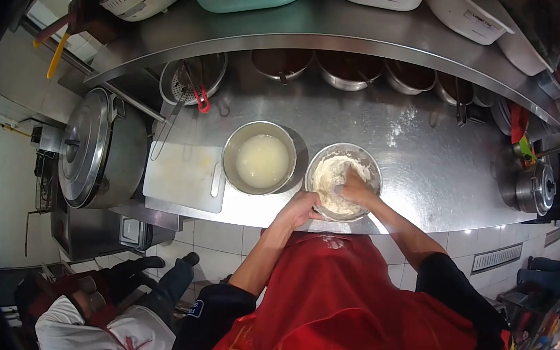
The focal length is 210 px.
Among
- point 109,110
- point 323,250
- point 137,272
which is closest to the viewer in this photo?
point 323,250

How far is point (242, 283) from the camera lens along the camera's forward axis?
0.380 meters

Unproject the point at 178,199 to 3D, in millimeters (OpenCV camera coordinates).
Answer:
(-327, 80, 616)

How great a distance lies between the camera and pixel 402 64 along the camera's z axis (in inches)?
19.78

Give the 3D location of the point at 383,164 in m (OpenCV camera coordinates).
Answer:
(0.301, -0.029, 0.560)

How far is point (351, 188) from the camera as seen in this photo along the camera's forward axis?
1.457ft

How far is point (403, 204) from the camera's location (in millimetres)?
534

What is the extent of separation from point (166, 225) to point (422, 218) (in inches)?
42.16

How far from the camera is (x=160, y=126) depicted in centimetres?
66.3

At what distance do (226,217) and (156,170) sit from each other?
30.0 centimetres

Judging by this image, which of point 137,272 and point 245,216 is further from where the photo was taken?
point 137,272

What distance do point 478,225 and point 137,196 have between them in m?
1.485

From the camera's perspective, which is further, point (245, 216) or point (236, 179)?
point (245, 216)

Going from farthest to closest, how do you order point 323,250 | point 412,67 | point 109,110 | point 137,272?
point 137,272
point 109,110
point 412,67
point 323,250

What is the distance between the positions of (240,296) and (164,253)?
1.464m

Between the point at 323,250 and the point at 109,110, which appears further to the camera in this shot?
the point at 109,110

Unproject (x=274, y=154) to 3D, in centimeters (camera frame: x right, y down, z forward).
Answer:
(-1.4, -5.7, 57.4)

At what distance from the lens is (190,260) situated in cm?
138.6

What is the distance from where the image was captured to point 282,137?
57.8 cm

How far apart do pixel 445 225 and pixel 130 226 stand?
1.576 meters

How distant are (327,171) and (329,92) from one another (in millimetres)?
264

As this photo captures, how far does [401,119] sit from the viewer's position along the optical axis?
0.567 metres

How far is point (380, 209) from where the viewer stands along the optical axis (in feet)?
1.329
